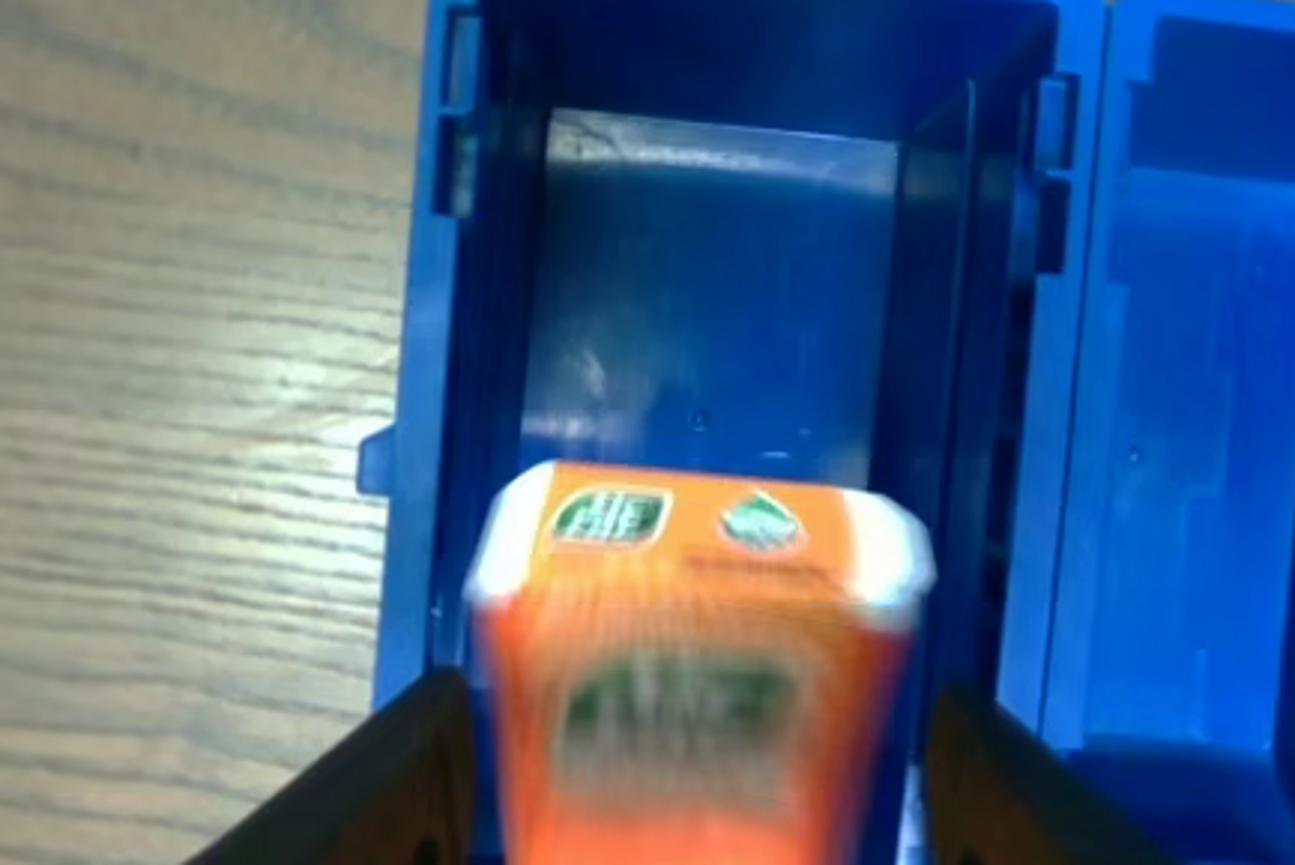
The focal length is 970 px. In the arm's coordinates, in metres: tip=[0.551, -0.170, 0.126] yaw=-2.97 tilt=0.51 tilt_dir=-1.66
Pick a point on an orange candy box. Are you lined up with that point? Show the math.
Orange candy box: at (698, 642)
Where the gripper would land: (681, 735)
Offset right in the image ≈ 0.000 m
Offset up in the image ≈ 0.015 m
Image right, in the arm's axes = (cos(yaw), sin(yaw)) = (cos(-2.97), sin(-2.97)) = (-0.985, -0.171)
Image up, in the arm's axes = (-sin(yaw), cos(yaw)) = (0.171, -0.985)
Move = offset right × image right + offset up × image up = 0.000 × (-0.985, -0.171) + 0.015 × (0.171, -0.985) = (0.003, -0.015) m
New position = tip + move = (0.551, -0.170) + (0.003, -0.015) = (0.554, -0.185) m
Distance to move = √(0.003² + (-0.015)²) = 0.015 m
Lined up (within 0.02 m)? 0.015 < 0.02, so yes
